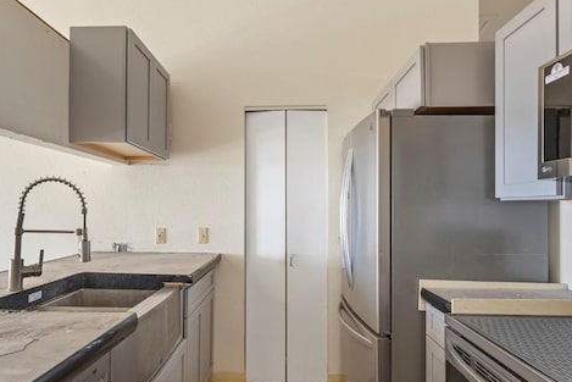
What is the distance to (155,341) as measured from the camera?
4.58 feet

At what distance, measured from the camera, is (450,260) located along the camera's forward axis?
176cm

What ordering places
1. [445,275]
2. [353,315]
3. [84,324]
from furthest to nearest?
1. [353,315]
2. [445,275]
3. [84,324]

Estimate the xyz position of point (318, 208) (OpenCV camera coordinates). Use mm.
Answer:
(237, 129, 2792)

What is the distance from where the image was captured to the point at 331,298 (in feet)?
8.91

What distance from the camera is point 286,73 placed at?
111 inches

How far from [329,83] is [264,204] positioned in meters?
1.00

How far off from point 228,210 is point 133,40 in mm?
1261

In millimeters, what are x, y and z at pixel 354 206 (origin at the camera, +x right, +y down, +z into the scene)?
(355, 86, 2006)

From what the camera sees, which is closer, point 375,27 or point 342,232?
point 342,232

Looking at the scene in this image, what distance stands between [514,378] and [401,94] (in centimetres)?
166

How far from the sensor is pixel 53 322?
1.00 metres

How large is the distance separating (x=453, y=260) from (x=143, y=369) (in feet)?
4.53

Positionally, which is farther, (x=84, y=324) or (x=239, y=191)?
(x=239, y=191)

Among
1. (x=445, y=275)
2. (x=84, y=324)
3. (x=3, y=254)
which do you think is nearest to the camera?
(x=84, y=324)

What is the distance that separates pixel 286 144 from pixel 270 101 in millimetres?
330

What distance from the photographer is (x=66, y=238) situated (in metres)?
2.72

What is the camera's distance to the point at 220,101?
2832 mm

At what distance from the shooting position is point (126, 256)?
2.51 meters

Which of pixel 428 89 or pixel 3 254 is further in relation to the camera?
pixel 3 254

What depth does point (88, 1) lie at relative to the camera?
2.78 metres

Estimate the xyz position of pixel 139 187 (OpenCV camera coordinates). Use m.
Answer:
(-1.08, -0.02, 2.76)

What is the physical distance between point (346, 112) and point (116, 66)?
1.56 metres
